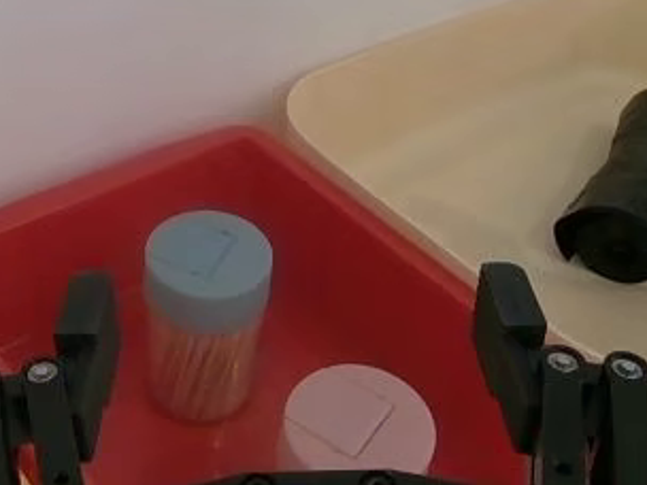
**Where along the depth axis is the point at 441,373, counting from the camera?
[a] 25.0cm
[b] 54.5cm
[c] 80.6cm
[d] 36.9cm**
d

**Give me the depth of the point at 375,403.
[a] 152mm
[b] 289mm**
b

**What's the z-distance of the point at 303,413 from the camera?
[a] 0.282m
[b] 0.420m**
a

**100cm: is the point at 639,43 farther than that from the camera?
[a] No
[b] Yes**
a

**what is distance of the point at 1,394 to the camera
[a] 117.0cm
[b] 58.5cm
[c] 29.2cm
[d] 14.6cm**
d

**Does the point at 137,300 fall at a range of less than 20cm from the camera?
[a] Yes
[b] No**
b

